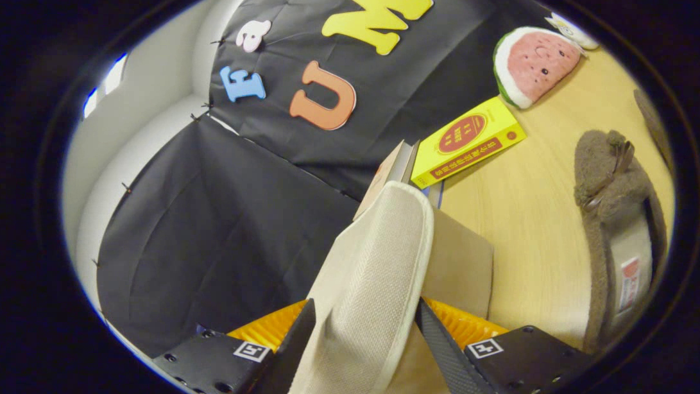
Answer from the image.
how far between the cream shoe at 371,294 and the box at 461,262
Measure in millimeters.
112
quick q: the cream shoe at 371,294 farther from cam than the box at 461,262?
No
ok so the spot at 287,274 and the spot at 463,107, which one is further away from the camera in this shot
spot at 287,274
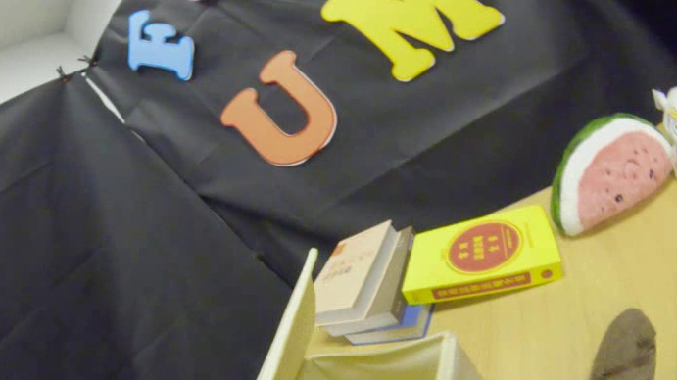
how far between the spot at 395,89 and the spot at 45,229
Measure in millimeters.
1117
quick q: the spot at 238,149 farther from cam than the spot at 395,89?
Yes
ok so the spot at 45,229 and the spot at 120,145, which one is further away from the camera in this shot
spot at 120,145
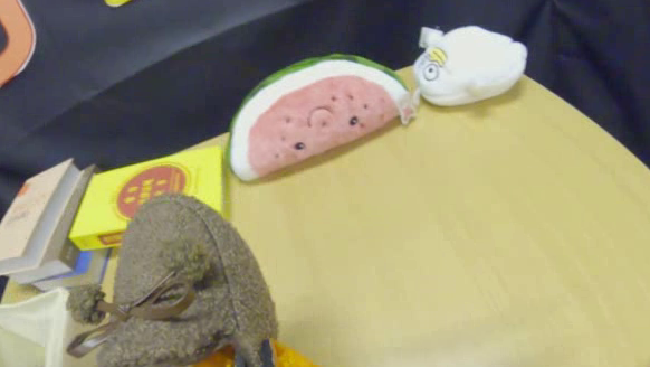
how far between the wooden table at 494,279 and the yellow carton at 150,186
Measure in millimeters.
513
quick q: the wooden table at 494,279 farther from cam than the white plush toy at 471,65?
No
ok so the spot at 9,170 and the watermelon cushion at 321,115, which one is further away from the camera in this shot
spot at 9,170
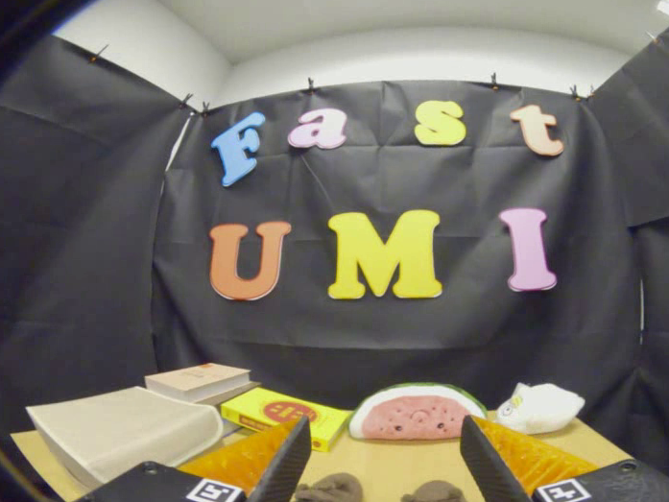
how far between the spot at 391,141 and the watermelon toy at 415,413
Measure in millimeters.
993
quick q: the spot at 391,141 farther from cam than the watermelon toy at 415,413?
Yes
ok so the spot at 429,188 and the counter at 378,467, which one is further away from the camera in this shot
spot at 429,188
